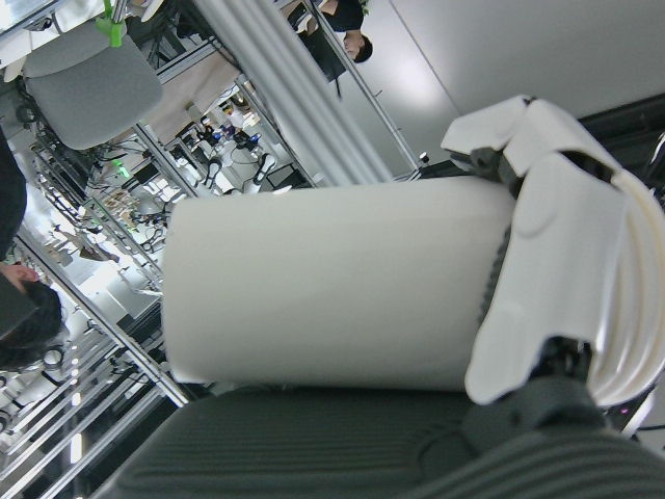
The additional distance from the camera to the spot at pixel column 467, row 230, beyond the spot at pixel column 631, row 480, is 0.04 m.
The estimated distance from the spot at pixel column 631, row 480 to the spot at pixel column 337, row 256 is 0.06 m.
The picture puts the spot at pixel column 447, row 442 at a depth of 0.08 m.
